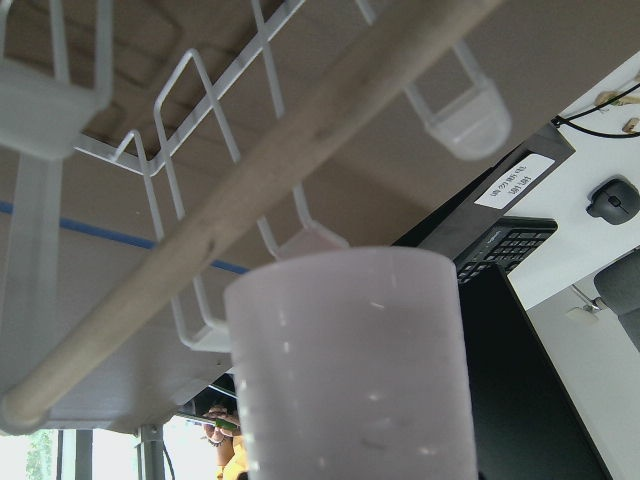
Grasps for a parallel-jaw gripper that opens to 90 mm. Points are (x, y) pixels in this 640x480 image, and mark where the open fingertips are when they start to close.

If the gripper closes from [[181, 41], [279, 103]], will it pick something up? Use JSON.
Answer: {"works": false, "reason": "slips"}

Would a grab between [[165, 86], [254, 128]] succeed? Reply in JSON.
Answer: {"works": true}

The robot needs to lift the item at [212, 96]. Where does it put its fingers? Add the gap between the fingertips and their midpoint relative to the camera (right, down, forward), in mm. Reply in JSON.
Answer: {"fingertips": [[156, 78], [256, 129]], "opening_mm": 65, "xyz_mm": [-62, -74, 260]}

